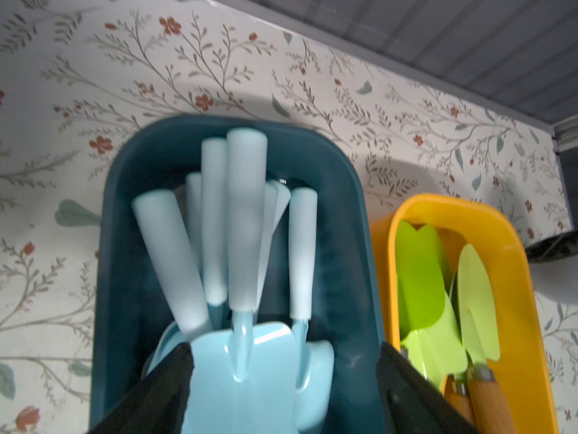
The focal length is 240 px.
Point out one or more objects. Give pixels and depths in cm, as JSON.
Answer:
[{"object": "blue box", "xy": [349, 225], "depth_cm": 19.1}]

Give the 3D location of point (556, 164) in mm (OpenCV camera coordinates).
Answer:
(447, -83, 418)

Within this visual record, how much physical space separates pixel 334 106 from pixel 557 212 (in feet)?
1.325

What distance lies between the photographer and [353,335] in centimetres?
19.0

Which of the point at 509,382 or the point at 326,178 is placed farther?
the point at 509,382

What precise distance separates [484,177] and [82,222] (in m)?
0.458

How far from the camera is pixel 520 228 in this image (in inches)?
13.87

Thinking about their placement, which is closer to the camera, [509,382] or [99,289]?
[99,289]

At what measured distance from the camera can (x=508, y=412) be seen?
0.631 ft

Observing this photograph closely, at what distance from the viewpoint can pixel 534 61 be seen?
353 mm

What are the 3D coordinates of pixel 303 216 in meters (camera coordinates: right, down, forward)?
(0.013, -0.001, 0.211)

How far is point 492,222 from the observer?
24.3cm

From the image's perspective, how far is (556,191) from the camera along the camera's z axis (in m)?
0.403

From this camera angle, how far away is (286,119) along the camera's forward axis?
0.250 meters

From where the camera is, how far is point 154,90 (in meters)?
0.208

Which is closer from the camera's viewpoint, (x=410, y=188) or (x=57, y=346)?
(x=57, y=346)

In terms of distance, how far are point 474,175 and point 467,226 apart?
0.406ft

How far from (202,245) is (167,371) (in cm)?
9.4
